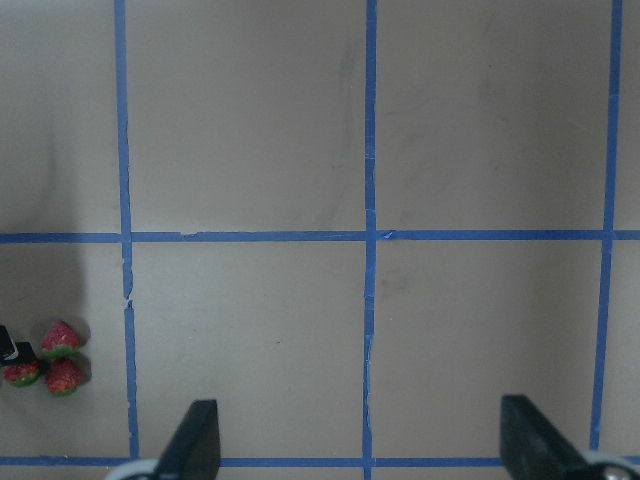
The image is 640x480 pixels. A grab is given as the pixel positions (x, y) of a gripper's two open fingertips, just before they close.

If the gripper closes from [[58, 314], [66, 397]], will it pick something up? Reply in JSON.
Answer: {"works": true}

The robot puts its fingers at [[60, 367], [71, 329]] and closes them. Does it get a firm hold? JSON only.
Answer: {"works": false, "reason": "too_narrow"}

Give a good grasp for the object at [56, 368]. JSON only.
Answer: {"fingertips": [[53, 313], [78, 398]]}

